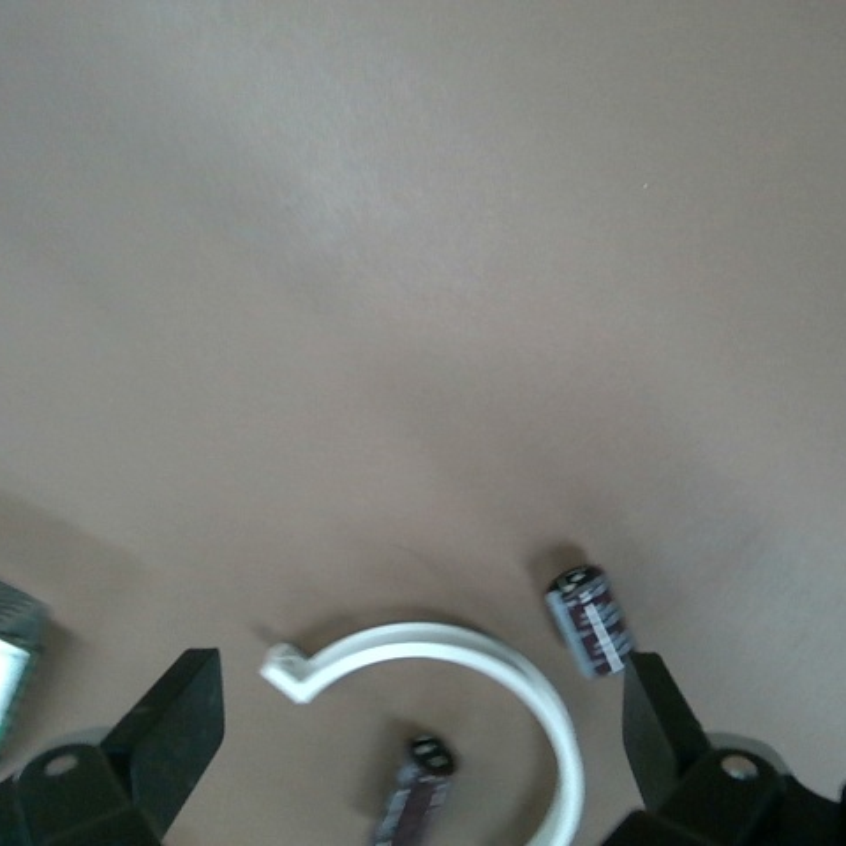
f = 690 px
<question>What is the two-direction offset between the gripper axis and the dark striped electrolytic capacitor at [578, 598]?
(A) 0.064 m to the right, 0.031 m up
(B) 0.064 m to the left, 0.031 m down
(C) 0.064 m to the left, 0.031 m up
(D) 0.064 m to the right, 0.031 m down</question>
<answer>(D) 0.064 m to the right, 0.031 m down</answer>
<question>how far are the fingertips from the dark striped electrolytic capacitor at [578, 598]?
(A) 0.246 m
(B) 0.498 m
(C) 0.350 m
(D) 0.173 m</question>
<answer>(D) 0.173 m</answer>
